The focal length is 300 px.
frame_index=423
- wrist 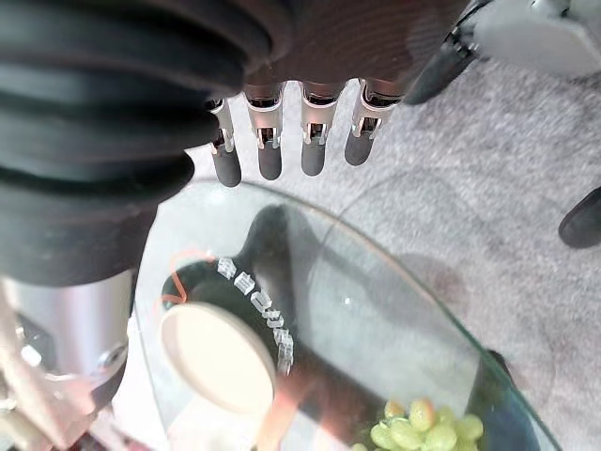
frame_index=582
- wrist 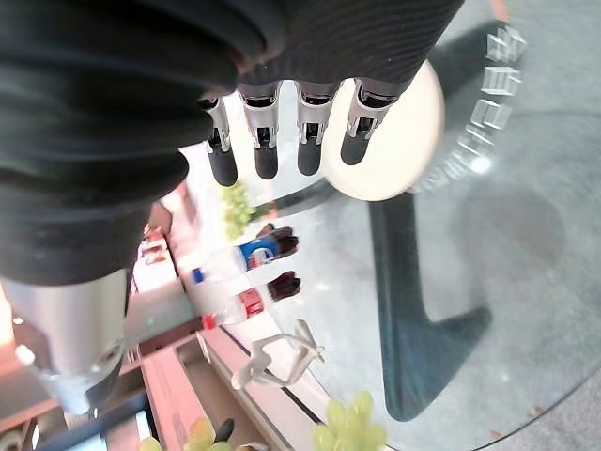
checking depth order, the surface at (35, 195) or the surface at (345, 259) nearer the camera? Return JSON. {"answer": "surface at (35, 195)"}
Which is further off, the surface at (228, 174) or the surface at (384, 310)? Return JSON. {"answer": "surface at (384, 310)"}
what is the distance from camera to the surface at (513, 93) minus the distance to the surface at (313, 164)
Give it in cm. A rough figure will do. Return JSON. {"answer_cm": 10}
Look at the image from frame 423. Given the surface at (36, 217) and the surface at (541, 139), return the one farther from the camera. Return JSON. {"answer": "surface at (541, 139)"}
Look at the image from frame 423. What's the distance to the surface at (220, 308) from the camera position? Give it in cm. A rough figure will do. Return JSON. {"answer_cm": 39}
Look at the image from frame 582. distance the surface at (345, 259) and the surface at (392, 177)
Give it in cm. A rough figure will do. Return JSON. {"answer_cm": 21}
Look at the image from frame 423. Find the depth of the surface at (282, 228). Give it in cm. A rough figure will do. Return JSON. {"answer_cm": 31}
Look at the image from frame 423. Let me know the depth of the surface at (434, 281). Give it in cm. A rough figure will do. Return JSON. {"answer_cm": 68}
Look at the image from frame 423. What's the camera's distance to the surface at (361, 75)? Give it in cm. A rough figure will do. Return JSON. {"answer_cm": 8}
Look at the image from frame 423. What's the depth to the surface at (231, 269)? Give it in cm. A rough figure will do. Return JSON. {"answer_cm": 36}
